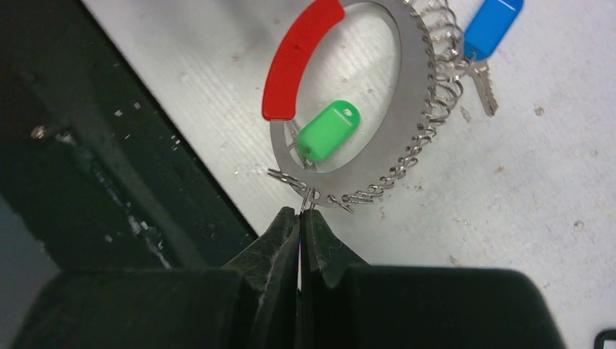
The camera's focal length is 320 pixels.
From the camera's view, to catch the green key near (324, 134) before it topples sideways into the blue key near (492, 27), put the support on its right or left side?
Right

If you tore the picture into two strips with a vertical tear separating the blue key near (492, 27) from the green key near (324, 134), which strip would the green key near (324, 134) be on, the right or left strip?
Left

